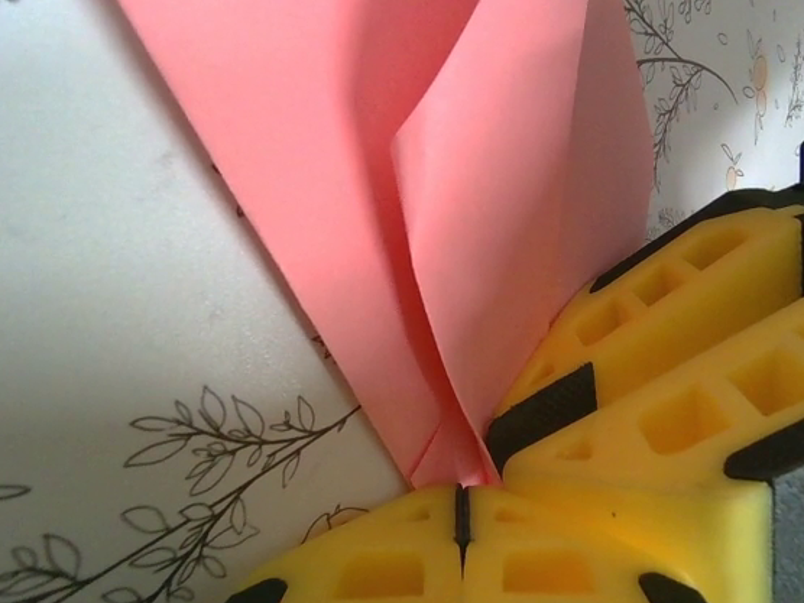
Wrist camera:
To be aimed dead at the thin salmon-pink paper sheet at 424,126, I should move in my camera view up.
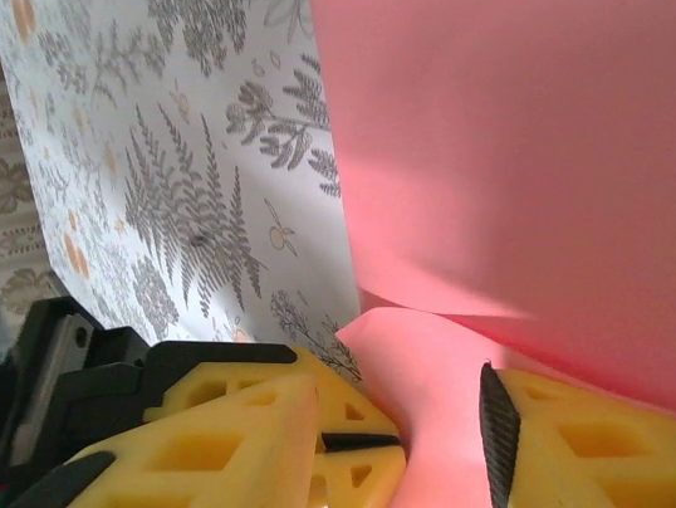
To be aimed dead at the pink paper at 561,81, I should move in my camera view up.
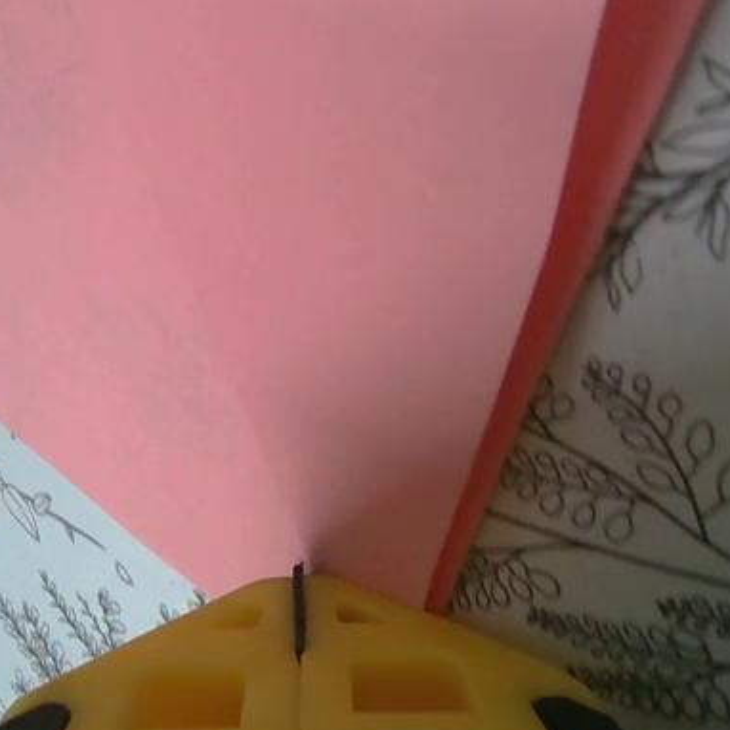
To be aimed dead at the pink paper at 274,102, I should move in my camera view up.
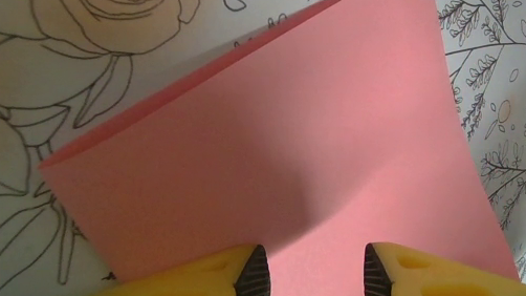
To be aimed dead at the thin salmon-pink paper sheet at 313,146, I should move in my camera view up.
